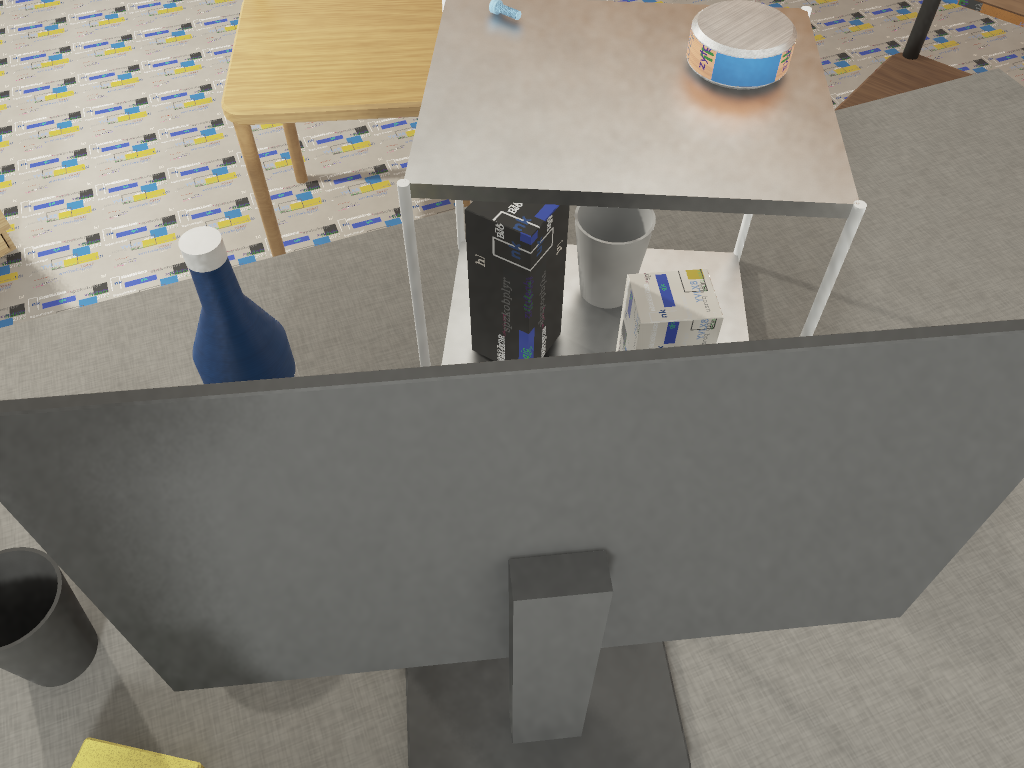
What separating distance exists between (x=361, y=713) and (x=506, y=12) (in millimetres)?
615

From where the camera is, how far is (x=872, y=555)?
53.3 cm

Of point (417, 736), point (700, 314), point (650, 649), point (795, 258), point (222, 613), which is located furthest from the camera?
point (795, 258)

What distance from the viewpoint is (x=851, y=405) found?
0.398 meters

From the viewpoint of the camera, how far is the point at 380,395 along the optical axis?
355mm

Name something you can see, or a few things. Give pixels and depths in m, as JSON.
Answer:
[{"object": "bolt", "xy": [503, 9], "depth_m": 0.764}]

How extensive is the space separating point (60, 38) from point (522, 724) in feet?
8.386

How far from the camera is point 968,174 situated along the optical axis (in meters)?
1.132

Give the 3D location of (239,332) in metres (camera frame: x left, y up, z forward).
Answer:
(0.210, 0.040, 0.662)

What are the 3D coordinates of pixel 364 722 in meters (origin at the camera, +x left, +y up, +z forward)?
(0.120, -0.275, 0.698)

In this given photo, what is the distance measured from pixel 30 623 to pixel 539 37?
0.667 metres

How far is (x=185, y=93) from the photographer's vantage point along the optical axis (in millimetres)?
2290

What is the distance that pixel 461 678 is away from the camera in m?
0.710

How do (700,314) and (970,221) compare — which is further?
(970,221)

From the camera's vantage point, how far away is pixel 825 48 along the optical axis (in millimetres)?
2432

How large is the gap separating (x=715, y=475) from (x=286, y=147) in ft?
6.380

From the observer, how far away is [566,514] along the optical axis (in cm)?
45.1

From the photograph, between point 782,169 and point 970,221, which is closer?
point 782,169
